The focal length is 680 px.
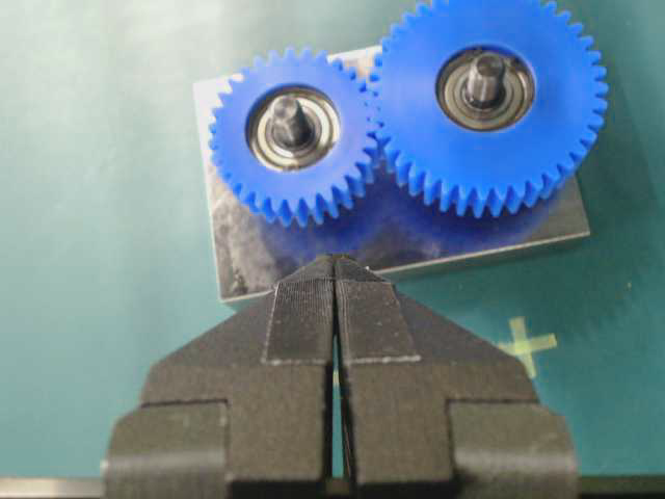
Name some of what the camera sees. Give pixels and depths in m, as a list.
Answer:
- small gear [244, 161]: 0.239 m

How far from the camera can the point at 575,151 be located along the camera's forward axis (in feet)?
0.741

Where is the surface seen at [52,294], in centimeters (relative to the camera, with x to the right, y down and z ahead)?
(-12.5, 1.6, 30.6)

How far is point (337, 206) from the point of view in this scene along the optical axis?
0.805 ft

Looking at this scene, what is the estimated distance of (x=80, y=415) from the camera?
0.290 m

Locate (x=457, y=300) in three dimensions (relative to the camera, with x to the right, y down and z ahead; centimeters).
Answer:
(5.4, 1.7, 28.2)

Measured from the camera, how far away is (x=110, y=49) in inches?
13.13

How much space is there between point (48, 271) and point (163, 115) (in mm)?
90

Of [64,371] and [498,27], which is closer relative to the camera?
[498,27]

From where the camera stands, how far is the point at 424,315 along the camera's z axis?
11.3 cm

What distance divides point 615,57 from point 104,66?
240 mm

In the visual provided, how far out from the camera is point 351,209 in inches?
10.69

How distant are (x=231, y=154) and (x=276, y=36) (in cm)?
10.8

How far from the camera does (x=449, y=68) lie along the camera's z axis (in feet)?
0.790

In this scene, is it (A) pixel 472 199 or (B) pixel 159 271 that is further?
(B) pixel 159 271

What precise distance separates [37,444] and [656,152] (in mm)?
292

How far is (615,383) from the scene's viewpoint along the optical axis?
26.6 centimetres
